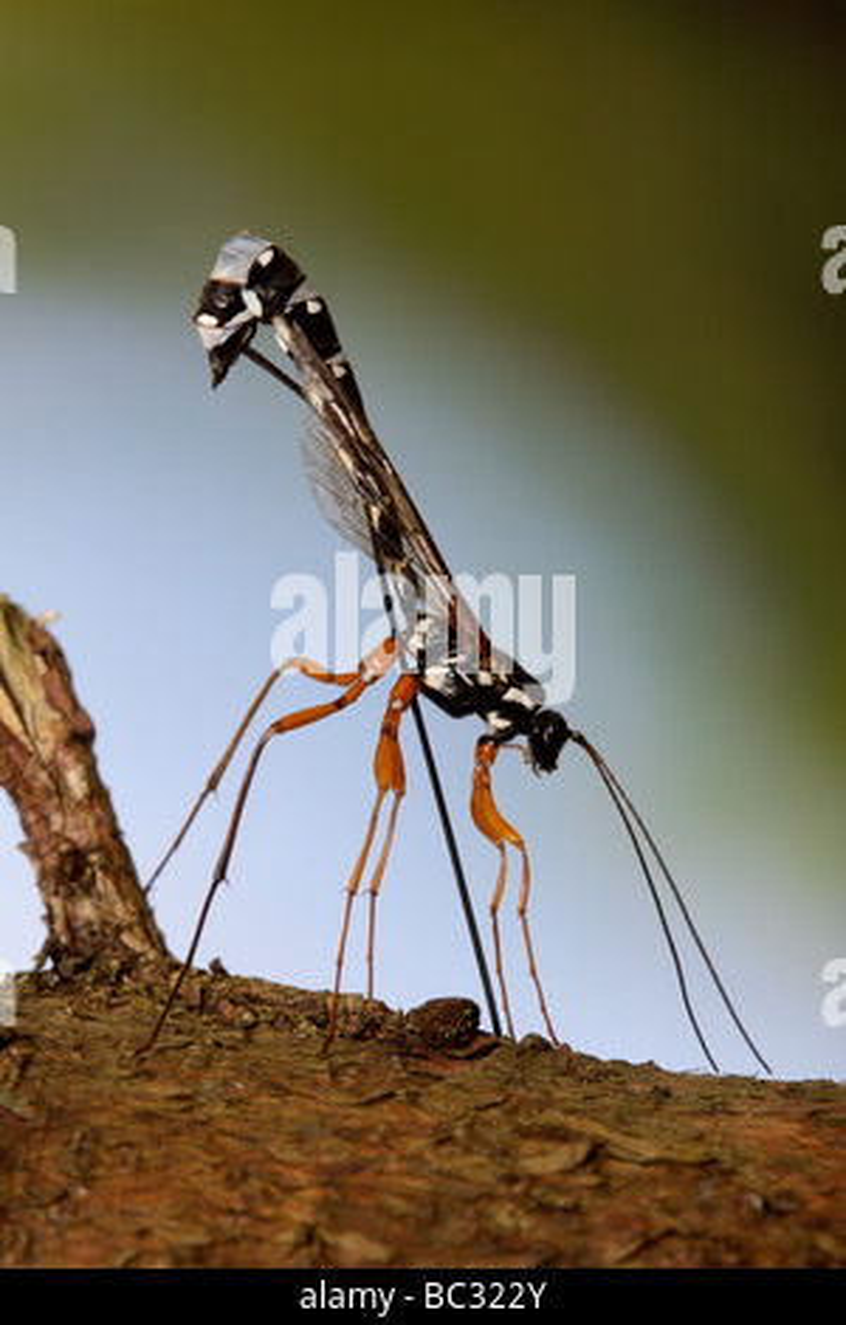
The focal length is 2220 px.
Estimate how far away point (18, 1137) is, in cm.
9.1
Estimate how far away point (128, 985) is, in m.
0.11
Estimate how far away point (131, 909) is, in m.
0.11
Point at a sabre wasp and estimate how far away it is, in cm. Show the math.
Location: (415, 638)
Edge pixels: (235, 238), (556, 1044)
Size in pixels = √((556 − 235)² + (1044 − 238)²) = 868 px
Actual size ≈ 4.3 cm
Depth = focal length × actual size ÷ size in pixels = 2220 × 4.3 ÷ 868 = 11.0 cm
